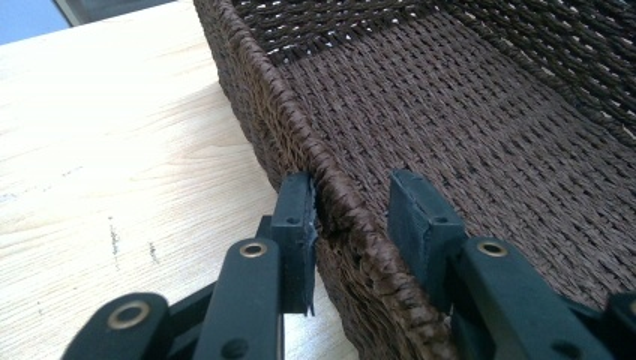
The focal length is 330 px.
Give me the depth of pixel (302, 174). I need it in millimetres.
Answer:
roughly 101 mm
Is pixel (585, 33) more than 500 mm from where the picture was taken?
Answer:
no
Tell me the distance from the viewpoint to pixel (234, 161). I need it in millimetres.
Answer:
roughly 243 mm
